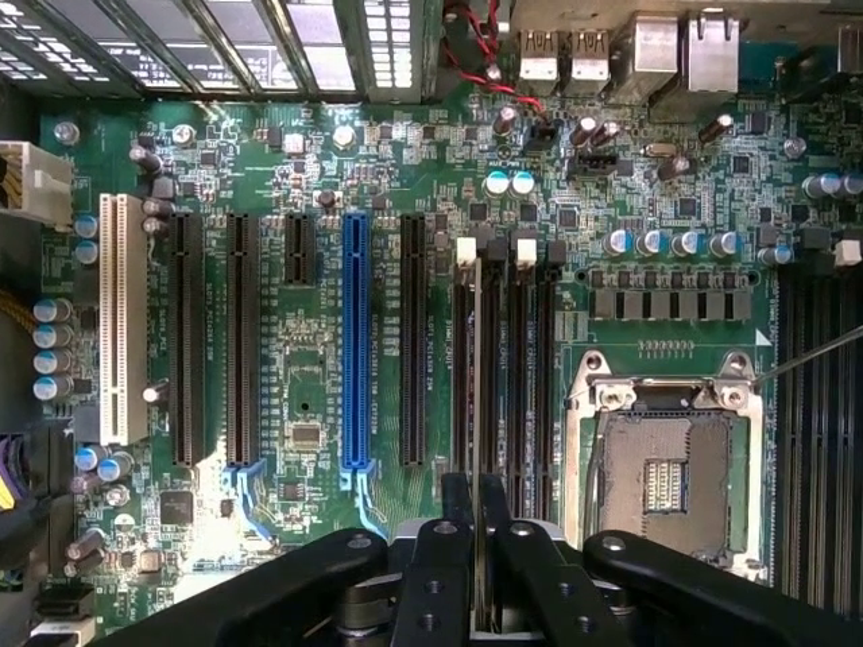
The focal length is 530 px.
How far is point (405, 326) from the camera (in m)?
0.191
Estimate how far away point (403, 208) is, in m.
0.196
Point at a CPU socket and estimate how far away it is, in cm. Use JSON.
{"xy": [666, 472], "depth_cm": 19.9}
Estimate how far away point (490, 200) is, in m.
0.197
